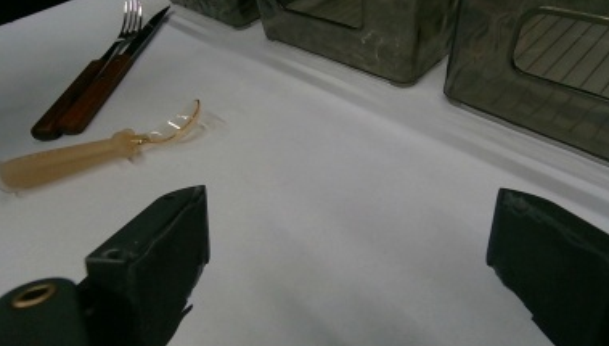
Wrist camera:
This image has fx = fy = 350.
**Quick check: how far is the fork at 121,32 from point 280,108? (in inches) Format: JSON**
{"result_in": 9.6}

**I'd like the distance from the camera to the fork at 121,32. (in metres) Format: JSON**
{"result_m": 0.368}

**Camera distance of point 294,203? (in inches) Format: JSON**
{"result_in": 7.0}

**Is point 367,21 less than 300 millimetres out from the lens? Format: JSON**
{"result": true}

